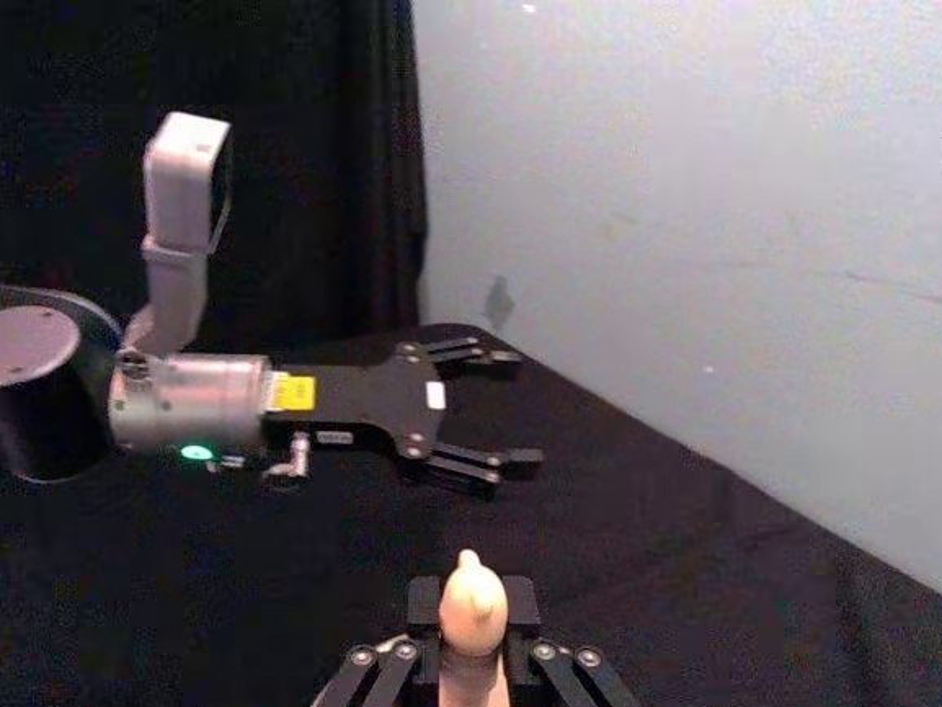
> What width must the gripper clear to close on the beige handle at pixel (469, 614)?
Close to 0.6 in.
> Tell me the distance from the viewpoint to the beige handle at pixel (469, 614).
About 5.5 in.
